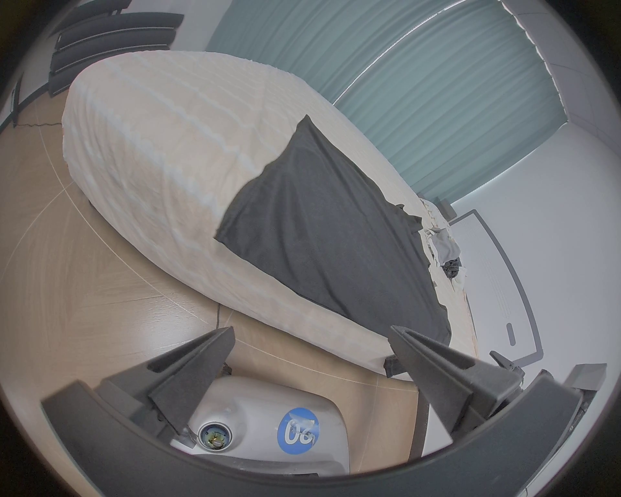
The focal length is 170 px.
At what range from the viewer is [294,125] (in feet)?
1.151

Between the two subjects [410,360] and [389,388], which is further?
[389,388]

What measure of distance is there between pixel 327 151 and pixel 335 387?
2.689 feet

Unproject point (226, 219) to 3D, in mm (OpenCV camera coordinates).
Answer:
(-82, -29, 156)

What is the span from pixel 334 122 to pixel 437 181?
5.289ft

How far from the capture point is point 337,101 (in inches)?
49.80

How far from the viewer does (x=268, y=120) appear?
287 millimetres

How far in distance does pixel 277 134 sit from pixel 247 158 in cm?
12.8

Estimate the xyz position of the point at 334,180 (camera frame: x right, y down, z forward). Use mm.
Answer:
(48, -131, 310)

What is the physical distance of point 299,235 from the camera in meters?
0.204

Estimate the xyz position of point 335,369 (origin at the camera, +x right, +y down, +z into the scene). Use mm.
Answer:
(108, 498, 603)

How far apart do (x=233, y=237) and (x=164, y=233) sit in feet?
0.428

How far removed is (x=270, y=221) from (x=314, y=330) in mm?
207

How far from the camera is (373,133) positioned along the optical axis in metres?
1.409

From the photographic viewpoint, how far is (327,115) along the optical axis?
26.64 inches

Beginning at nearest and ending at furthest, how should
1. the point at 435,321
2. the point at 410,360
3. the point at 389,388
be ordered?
the point at 410,360
the point at 435,321
the point at 389,388

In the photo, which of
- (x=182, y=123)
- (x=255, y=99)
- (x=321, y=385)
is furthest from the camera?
(x=321, y=385)

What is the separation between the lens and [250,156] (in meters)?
0.206

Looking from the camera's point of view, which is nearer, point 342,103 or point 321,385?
point 321,385

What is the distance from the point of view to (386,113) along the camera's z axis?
123.1 cm

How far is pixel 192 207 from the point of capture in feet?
0.535

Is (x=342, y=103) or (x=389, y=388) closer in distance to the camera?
(x=389, y=388)

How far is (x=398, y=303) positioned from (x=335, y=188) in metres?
0.246
